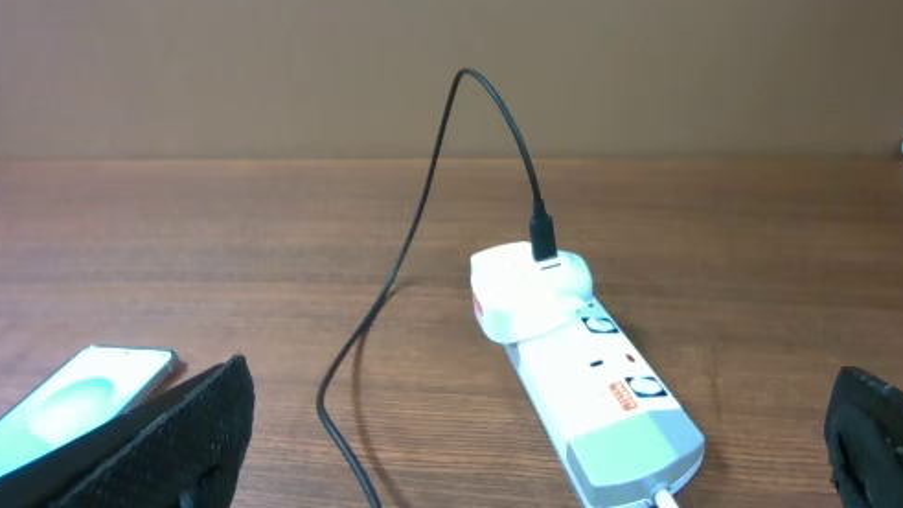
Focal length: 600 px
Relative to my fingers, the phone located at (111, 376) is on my left.
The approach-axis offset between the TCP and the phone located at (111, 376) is 19.9 cm.
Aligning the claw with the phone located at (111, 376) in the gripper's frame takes 25.9 cm to the left and 18.6 cm down.
